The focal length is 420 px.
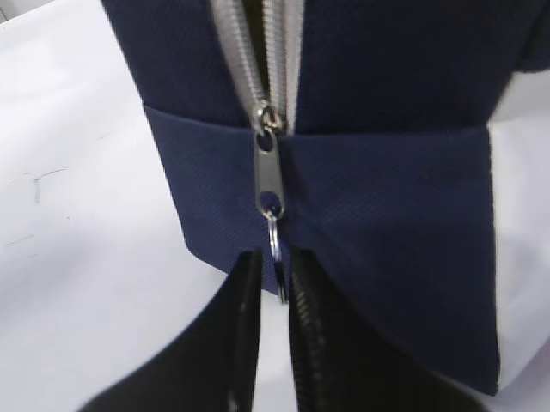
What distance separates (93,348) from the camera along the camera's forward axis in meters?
0.190

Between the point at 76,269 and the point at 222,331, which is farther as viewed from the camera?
the point at 76,269

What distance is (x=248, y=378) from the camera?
0.316 ft

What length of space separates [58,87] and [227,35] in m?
0.371

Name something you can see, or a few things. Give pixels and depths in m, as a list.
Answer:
- slider [267,167]: 0.117 m

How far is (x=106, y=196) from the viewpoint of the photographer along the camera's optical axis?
0.267 m

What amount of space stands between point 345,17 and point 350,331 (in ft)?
0.199

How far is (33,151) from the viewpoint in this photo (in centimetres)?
32.4

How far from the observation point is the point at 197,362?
0.224ft

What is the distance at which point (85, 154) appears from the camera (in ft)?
1.010

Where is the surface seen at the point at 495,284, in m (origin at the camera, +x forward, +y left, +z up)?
(0.116, -0.060, -0.026)

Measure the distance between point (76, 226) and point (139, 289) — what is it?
0.233 feet

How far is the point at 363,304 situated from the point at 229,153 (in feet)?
0.215

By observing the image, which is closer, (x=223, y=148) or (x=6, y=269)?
(x=223, y=148)

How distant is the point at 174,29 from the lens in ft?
0.337

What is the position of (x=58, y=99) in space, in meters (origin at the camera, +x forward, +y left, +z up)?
(0.386, 0.199, 0.083)

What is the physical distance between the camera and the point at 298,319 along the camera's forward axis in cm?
10.2

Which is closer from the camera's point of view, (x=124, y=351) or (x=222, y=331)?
(x=222, y=331)
